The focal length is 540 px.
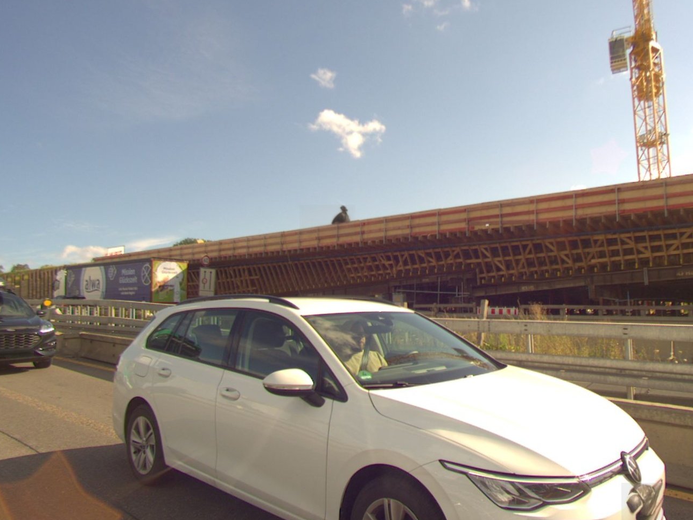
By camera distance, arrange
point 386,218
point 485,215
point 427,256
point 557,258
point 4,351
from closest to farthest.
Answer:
1. point 4,351
2. point 485,215
3. point 557,258
4. point 386,218
5. point 427,256

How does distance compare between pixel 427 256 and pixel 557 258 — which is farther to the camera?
pixel 427 256

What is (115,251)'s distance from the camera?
2104 inches

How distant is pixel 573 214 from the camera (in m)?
22.7

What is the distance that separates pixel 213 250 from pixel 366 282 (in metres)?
13.9

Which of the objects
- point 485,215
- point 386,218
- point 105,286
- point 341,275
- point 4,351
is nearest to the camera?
point 4,351

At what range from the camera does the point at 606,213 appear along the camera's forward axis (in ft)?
70.8

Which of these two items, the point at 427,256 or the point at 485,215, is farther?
the point at 427,256

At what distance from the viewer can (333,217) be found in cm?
3320

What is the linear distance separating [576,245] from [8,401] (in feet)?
79.1

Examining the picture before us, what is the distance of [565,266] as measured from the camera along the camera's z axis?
2528cm

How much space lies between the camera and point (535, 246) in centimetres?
2764

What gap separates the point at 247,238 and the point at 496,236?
63.1 feet

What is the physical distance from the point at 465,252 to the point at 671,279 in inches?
441

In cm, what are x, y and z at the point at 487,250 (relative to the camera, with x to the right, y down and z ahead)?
(737, -48, 2746)

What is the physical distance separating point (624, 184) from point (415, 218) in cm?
1076

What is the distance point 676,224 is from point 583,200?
4.34 metres

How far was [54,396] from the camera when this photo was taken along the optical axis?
350 inches

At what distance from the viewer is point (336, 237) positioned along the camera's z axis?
107ft

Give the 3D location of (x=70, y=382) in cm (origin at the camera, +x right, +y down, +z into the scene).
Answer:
(-498, 217, 1023)

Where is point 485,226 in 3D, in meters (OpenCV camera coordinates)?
(6.76, -1.57, 25.64)

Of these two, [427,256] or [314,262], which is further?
[314,262]

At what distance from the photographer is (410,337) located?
4.34 meters
